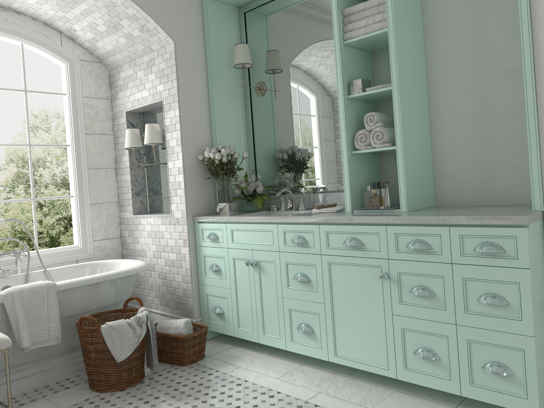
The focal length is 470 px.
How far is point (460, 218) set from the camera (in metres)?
2.64

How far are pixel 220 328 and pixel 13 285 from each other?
1.82 metres

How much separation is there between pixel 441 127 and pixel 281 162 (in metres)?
1.60

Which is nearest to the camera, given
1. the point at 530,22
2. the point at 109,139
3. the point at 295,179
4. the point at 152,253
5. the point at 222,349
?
the point at 530,22

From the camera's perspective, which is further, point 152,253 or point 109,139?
point 109,139

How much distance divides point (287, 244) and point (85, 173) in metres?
2.48

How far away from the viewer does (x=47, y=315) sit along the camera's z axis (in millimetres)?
3419

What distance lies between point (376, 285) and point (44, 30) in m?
3.97

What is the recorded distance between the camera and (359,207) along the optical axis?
3.53 m

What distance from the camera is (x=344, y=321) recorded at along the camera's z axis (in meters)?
3.24

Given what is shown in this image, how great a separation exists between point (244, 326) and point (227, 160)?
4.78 feet

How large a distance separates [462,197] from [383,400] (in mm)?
1475

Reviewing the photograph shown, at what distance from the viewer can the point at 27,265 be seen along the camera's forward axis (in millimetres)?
4175

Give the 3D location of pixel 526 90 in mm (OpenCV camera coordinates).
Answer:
(1425, -528, 2639)

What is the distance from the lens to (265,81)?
4617mm

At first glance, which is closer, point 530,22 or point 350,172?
point 530,22

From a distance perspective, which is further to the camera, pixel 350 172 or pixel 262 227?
pixel 262 227

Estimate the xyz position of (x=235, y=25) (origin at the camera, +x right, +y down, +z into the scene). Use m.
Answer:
(-0.37, -1.61, 4.76)

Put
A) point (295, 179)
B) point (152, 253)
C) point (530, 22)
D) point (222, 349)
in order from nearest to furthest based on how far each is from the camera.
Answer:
point (530, 22) → point (222, 349) → point (295, 179) → point (152, 253)

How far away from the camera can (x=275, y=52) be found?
4.51 metres

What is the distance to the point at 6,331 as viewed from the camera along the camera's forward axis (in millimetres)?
3353

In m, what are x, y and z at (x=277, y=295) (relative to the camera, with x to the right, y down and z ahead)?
(0.04, 0.87, 3.65)

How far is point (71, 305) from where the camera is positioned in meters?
3.68
